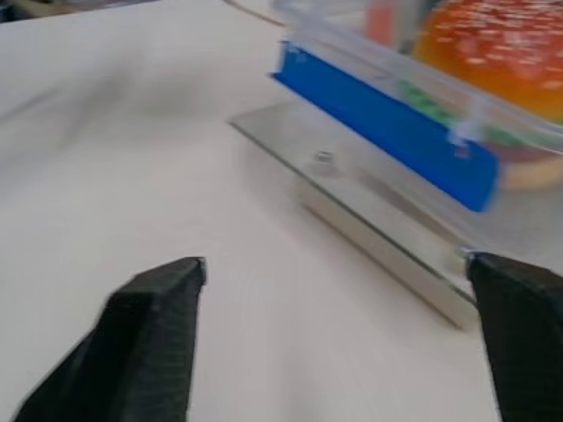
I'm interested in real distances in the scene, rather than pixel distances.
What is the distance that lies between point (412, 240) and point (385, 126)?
0.052m

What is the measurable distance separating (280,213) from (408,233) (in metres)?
0.081

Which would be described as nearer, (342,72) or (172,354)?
(172,354)

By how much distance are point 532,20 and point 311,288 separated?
5.96 inches

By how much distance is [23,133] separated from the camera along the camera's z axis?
0.399 m

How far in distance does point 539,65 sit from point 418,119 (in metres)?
0.054

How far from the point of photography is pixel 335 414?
0.197m

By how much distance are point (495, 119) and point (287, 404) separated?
12.9cm

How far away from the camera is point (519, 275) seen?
0.082 metres

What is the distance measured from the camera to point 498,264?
91mm

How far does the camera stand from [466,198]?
0.212 metres

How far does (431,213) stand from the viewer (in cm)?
25.2

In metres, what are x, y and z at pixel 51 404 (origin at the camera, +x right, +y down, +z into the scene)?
(-0.026, 0.022, 0.064)

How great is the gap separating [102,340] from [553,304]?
2.27 inches

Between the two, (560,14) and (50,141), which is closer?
(560,14)

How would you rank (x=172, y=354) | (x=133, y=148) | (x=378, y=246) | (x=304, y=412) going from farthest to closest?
1. (x=133, y=148)
2. (x=378, y=246)
3. (x=304, y=412)
4. (x=172, y=354)

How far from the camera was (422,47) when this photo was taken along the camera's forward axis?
258 millimetres

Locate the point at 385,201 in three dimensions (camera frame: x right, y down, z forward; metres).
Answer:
(0.051, -0.005, 0.267)

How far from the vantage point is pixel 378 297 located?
0.802ft

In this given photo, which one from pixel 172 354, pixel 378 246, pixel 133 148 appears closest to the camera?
pixel 172 354

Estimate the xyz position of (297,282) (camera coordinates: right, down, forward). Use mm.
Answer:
(7, 33, 256)

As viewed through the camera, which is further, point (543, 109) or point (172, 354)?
point (543, 109)

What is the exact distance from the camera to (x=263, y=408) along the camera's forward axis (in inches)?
7.90
